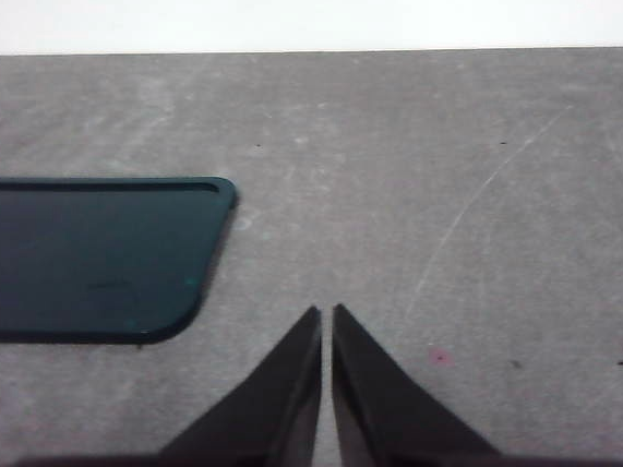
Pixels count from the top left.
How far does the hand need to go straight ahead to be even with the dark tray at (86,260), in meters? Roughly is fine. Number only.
0.18
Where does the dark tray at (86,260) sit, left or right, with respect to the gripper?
left
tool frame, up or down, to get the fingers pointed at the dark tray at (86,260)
down
